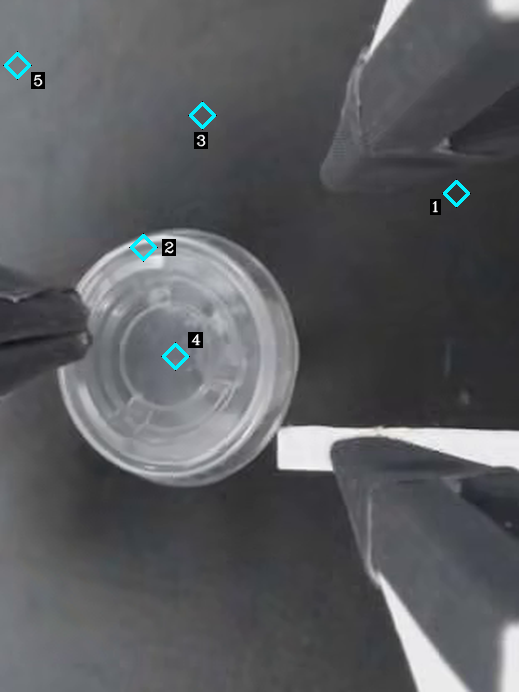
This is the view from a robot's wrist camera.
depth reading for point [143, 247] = 213 mm
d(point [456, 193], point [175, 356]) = 65 mm
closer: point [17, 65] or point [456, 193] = Point [456, 193]
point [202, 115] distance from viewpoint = 220 mm
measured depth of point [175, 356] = 217 mm
